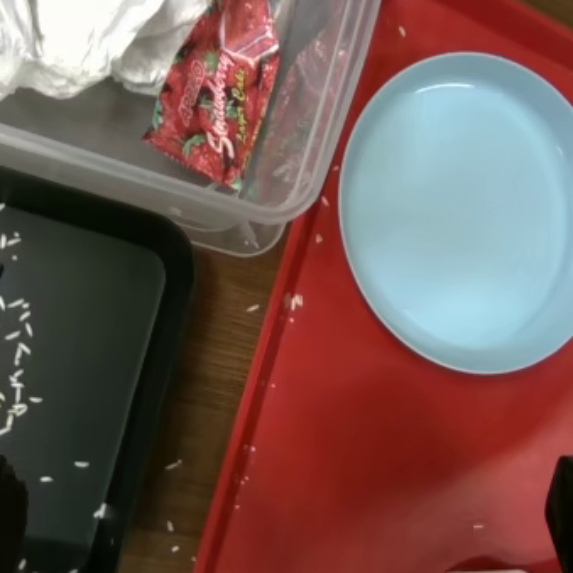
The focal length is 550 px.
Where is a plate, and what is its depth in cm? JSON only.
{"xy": [475, 212], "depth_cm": 33.2}
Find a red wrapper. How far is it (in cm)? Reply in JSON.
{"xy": [220, 80], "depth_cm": 27.3}
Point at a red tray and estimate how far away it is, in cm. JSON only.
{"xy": [392, 455], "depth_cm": 31.0}
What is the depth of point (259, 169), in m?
0.279
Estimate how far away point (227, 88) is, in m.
0.274
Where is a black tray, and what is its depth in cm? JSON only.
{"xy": [103, 271], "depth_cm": 26.8}
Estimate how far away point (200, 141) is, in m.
0.266
